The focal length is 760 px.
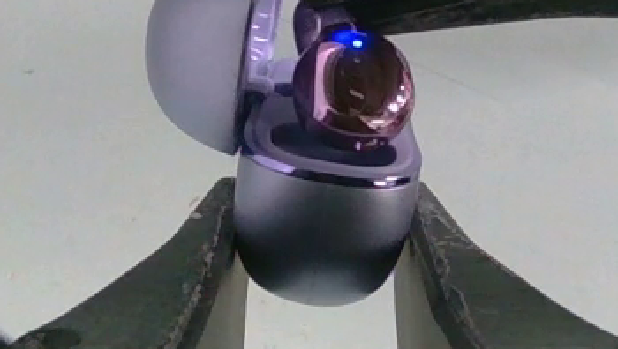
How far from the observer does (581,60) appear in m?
0.476

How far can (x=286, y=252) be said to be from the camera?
4.35 inches

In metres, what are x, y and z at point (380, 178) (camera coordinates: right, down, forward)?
(0.010, 0.000, 0.108)

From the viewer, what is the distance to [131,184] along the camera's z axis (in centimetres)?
38.1

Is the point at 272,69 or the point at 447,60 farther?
the point at 447,60

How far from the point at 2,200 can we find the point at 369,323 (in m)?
0.320

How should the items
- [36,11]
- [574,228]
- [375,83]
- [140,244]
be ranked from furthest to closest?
[574,228] > [36,11] > [140,244] > [375,83]

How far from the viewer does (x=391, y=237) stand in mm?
113

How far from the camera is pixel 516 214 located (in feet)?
1.396

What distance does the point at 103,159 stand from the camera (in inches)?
15.04

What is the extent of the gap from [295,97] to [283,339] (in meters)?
0.042

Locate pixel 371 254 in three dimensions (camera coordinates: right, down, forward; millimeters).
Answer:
(9, 11, 104)

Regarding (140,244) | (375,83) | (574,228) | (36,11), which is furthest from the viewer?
(574,228)

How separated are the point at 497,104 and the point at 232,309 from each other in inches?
15.19

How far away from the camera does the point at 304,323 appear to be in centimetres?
8.2

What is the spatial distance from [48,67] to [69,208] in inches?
3.03

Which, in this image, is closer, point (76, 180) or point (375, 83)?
point (375, 83)

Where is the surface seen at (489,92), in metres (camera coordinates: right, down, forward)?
(0.109, -0.050, 0.451)

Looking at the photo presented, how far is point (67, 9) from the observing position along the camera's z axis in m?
0.406

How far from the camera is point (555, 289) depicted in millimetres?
415

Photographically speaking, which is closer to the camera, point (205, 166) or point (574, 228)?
point (205, 166)

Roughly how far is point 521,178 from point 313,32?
0.347 meters
